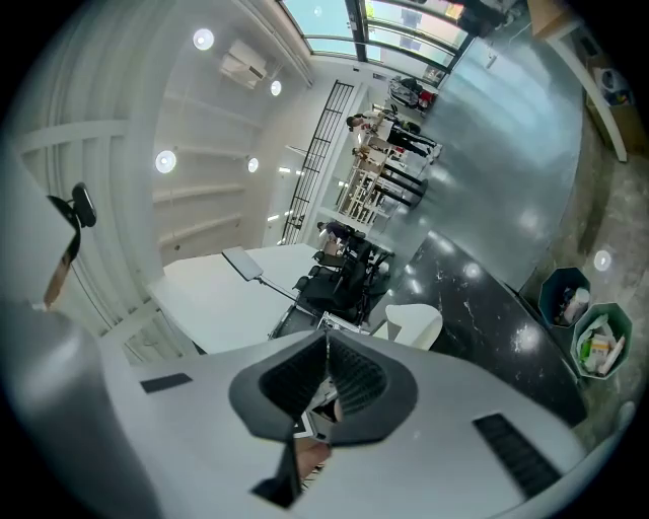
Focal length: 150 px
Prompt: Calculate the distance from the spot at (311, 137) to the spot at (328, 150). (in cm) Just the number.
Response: 91.1

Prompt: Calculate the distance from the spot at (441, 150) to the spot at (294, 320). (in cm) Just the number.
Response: 341.6

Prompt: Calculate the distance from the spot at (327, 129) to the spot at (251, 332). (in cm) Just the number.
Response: 657.0

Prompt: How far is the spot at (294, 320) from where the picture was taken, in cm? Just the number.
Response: 171.1

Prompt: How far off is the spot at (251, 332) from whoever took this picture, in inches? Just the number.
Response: 57.8

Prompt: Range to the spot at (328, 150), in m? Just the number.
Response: 5.135

